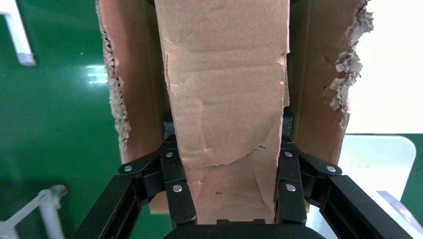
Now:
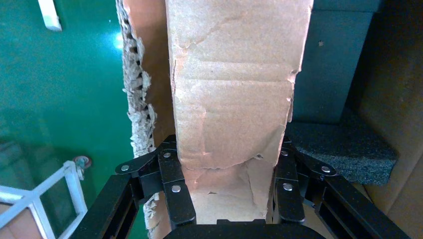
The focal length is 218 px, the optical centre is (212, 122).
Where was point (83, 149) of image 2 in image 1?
[58, 178]
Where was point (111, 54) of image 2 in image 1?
[85, 86]
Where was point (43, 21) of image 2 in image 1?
[17, 57]
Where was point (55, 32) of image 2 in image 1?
[29, 67]
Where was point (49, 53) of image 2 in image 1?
[23, 87]
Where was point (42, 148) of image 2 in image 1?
[12, 184]
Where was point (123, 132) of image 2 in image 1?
[99, 155]
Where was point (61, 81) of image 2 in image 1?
[35, 113]
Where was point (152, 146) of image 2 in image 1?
[121, 105]
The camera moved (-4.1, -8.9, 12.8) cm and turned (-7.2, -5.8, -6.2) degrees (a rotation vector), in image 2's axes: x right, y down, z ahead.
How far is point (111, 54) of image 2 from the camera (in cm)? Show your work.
Match in image 1: (85, 86)
Lens distortion: small
Corrected for the turn = (85, 86) rotated by (7.2, 5.8, 6.2) degrees = (115, 48)
Disparity in y = 48 - 54 = -6 px, too small to triangulate
Depth ~ 99.5 cm
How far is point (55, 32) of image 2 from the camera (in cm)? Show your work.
Match in image 1: (29, 67)
Lens distortion: small
Corrected for the turn = (29, 67) rotated by (7.2, 5.8, 6.2) degrees = (65, 24)
Disparity in x = 65 - 55 = 10 px
Pixels from centre = 65 - 212 = -147 px
Depth = (focal length * move right - pixels from centre * move ahead) / disparity = (218 * (-4.1) - (-147) * 12.8) / 10 = (-893.8 - (-1881.6)) / 10 = 987.8 / 10 = 98.8 cm
